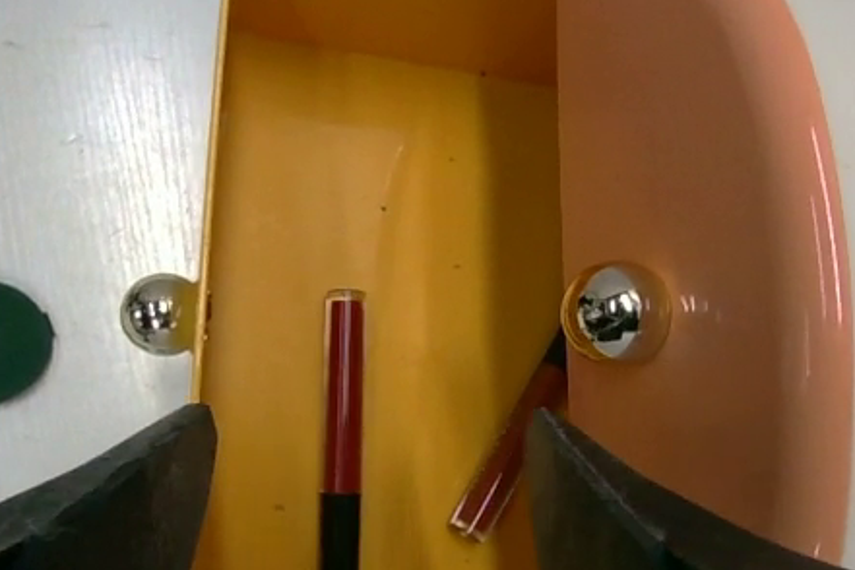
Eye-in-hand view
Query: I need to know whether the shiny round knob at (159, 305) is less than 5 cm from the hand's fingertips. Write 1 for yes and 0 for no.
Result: 0
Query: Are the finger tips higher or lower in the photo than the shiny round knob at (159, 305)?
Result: lower
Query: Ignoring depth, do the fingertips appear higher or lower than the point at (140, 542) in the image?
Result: higher
